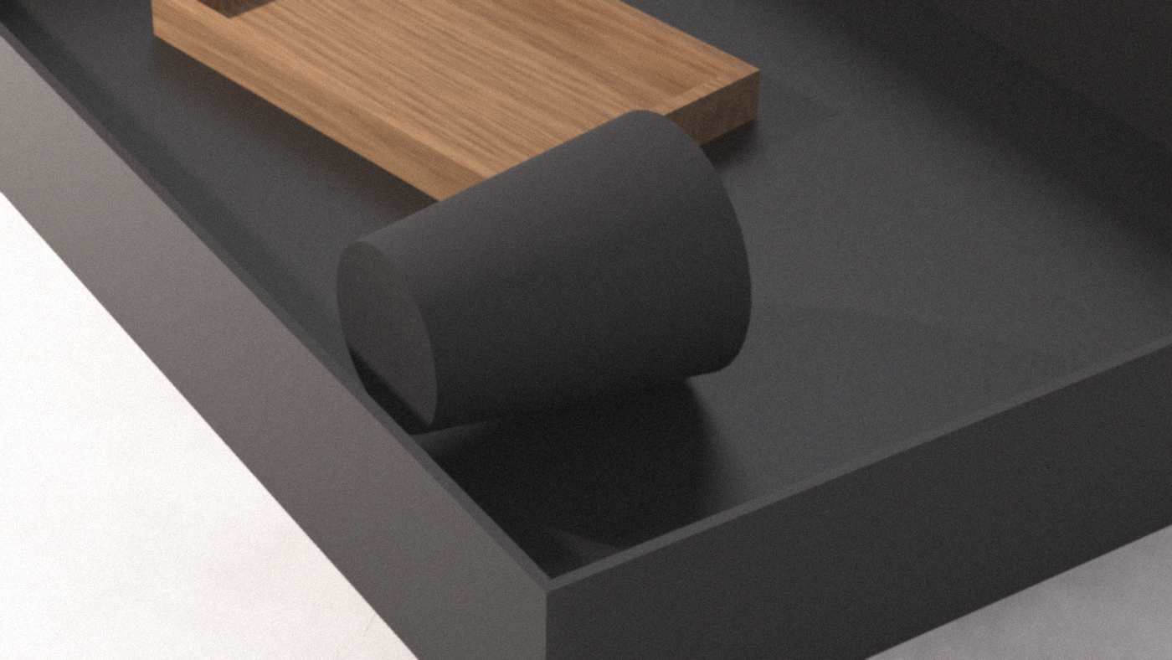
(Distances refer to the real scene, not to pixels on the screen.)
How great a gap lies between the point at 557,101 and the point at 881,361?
20.6 cm

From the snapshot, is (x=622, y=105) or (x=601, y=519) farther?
(x=622, y=105)

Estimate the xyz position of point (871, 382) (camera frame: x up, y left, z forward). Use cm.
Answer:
(-1.8, -9.7, 93.7)

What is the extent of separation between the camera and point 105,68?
1.110 meters

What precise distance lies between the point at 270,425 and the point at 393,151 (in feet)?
0.658

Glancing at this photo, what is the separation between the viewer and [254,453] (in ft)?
2.908

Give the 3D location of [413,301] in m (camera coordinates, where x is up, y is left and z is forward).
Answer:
(0.009, 0.053, 0.846)

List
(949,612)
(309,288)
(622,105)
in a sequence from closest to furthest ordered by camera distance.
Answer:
1. (949,612)
2. (309,288)
3. (622,105)

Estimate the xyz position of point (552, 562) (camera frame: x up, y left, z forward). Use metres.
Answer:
(-0.072, 0.010, 0.854)

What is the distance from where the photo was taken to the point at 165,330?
0.924m

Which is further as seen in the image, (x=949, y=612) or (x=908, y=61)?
(x=908, y=61)

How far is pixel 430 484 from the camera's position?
0.773 meters

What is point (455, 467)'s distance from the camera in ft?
2.931

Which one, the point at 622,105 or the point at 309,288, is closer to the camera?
the point at 309,288

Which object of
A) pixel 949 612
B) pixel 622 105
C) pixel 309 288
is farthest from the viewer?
pixel 622 105

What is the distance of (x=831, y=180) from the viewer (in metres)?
1.047

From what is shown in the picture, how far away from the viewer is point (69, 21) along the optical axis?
3.748 ft

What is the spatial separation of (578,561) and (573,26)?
0.344m

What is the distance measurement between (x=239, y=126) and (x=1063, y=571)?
1.272 feet

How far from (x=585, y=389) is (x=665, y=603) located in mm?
139

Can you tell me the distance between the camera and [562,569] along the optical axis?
33.52 inches

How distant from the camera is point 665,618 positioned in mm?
762

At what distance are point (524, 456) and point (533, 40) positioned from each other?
280 mm
